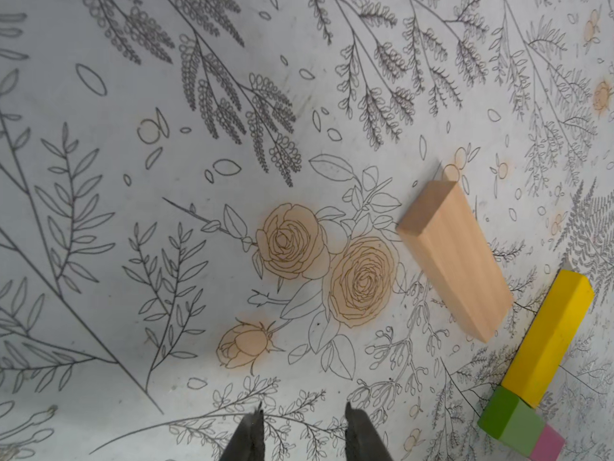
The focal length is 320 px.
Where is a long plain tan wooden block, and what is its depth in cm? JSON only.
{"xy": [437, 228], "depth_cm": 13.6}
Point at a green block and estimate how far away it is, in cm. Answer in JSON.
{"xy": [510, 422], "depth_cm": 20.9}
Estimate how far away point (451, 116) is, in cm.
14.6
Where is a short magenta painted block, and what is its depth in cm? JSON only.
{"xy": [551, 441], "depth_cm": 25.3}
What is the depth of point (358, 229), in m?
0.13
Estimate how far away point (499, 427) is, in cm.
20.9
